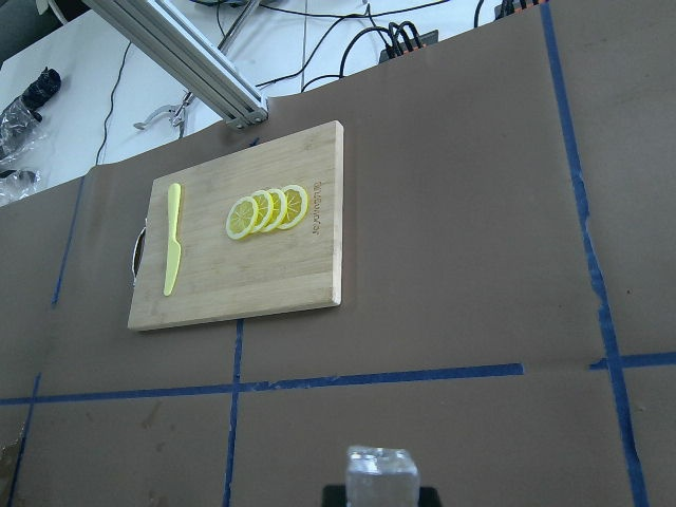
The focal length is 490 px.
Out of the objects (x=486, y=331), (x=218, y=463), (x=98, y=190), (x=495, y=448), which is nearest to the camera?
(x=495, y=448)

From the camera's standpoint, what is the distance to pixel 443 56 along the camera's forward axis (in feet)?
1.939

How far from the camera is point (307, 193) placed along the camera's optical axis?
1.960 feet

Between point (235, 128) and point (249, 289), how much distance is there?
266mm

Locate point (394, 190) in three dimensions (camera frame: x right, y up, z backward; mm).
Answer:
(63, 70, -560)

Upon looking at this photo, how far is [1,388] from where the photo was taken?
0.805 m

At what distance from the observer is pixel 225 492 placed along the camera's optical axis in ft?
1.750

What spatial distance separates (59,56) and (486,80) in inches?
52.72

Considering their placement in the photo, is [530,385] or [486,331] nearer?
[530,385]

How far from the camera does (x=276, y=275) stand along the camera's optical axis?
58.0 cm

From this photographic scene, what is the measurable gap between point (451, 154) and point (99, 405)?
573 mm

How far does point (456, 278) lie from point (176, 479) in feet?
1.306

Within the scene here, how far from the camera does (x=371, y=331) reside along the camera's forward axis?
514 mm

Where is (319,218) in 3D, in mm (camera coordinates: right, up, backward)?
(-23, 40, -577)

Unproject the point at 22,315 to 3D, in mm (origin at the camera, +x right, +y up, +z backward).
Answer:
(-550, -110, -847)

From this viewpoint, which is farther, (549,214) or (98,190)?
(98,190)

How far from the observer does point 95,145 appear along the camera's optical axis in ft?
3.696

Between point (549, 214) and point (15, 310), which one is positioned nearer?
point (549, 214)

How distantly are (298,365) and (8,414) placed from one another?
546 mm

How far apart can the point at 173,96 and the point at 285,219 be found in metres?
0.602

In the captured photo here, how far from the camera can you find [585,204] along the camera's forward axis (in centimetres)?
45.3

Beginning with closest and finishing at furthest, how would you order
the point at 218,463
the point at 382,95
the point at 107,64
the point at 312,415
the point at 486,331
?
the point at 486,331
the point at 312,415
the point at 218,463
the point at 382,95
the point at 107,64

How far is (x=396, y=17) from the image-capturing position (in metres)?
0.786
